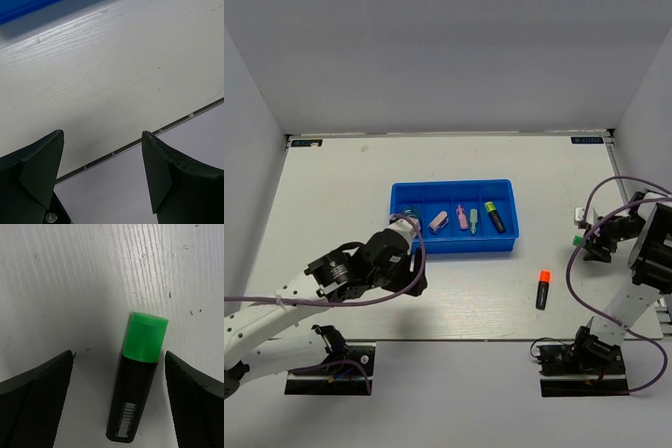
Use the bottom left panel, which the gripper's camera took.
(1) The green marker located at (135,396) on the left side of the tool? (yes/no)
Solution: no
